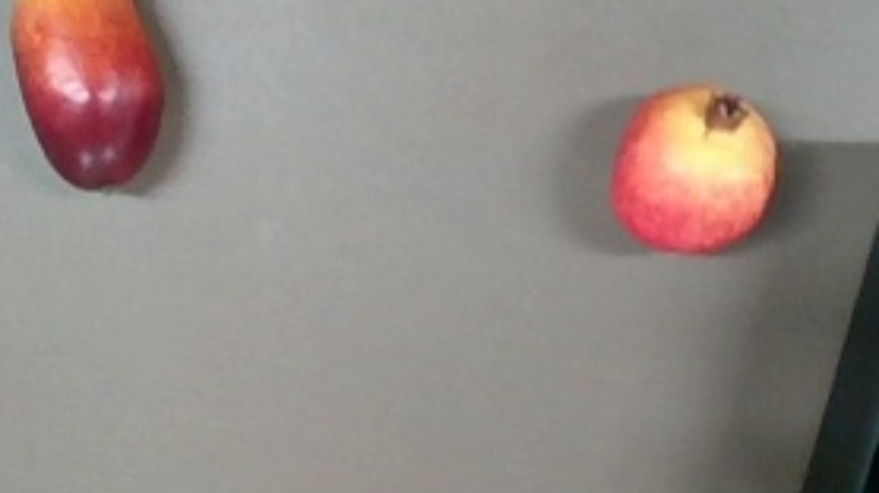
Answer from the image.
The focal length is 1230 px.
How wide is the apple seen at 700,156 from the gripper's point of view (inches)? No need to be exact.
I'd estimate 3 inches.
How far away from the viewer does the apple seen at 700,156 sit (inches)? No need to be exact.
22 inches, roughly.
